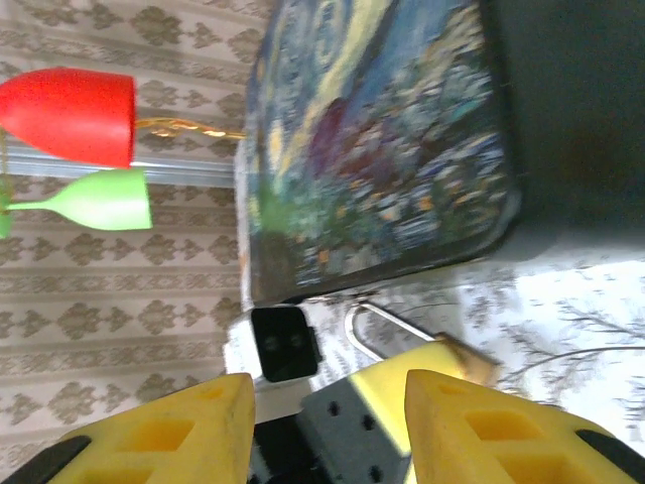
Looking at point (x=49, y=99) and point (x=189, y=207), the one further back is point (x=189, y=207).
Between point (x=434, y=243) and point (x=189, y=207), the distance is 856 millimetres.
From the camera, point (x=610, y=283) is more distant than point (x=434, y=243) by 44 millimetres.
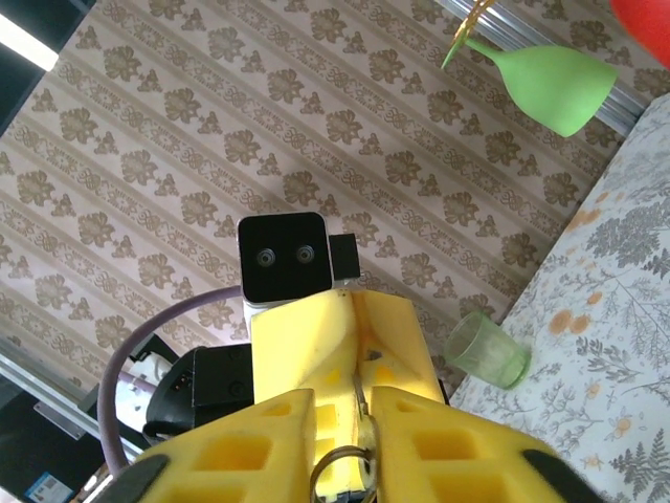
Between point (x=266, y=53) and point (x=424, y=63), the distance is 301 millimetres.
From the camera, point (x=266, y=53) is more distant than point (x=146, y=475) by 715 millimetres.
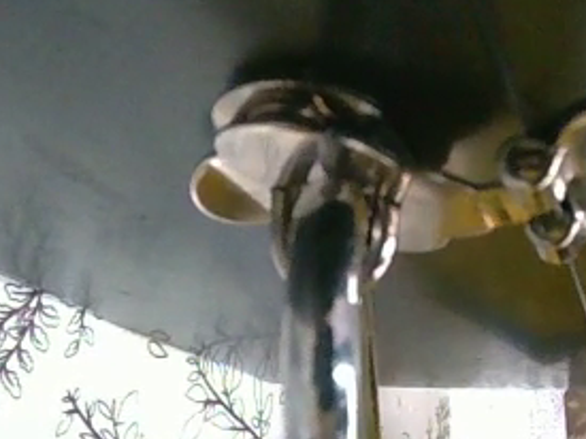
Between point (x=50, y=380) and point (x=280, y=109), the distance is 68 millimetres.
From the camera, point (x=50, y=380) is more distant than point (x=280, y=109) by 51 millimetres.
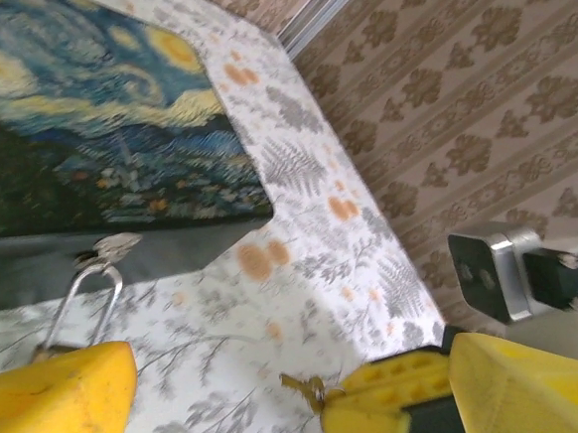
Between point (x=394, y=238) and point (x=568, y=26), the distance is 384 millimetres.
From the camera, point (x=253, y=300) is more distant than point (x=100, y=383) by 259 millimetres.
